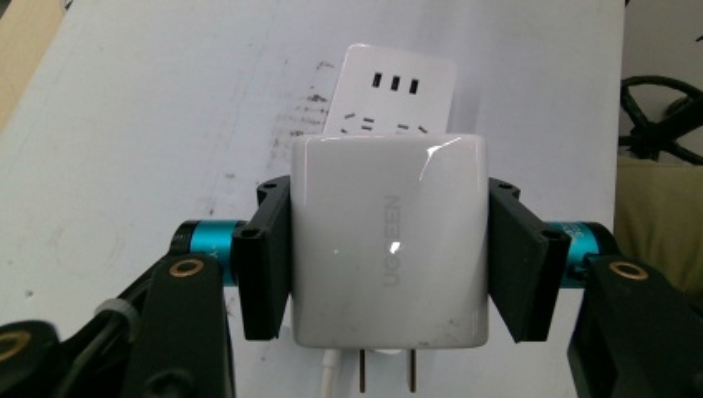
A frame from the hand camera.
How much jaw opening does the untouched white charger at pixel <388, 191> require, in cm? 4.8 cm.
